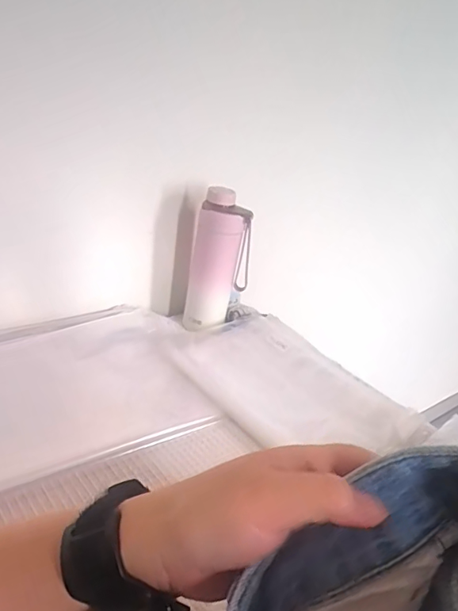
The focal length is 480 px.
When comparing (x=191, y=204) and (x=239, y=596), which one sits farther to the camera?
(x=191, y=204)

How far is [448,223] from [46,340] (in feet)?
4.621

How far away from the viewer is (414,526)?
0.672 feet

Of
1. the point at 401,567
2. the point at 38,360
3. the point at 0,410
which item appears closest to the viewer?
the point at 401,567

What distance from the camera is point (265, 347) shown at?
734 millimetres

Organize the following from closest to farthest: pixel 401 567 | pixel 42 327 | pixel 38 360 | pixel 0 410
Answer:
pixel 401 567
pixel 0 410
pixel 38 360
pixel 42 327

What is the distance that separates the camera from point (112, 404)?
0.597 meters

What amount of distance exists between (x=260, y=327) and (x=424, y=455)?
1.905 ft

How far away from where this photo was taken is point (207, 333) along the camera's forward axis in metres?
0.768

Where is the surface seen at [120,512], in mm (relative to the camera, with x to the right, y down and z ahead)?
(-53, 101, 232)

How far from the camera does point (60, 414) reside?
574 mm

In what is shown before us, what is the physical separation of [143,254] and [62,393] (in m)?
0.305

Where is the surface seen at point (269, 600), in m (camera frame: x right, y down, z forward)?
(0.018, 0.131, 0.210)

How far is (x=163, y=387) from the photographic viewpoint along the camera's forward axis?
2.068 feet

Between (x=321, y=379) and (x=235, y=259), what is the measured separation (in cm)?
23.3

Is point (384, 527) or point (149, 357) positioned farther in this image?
point (149, 357)

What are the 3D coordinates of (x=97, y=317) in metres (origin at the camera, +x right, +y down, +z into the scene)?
(-0.209, 0.019, 0.758)

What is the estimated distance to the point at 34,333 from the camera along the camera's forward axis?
27.87 inches

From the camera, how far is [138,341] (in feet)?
2.359

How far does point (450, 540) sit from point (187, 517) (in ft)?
0.381

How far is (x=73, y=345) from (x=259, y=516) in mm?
544

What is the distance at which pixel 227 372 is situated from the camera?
0.679 meters

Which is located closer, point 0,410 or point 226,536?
point 226,536
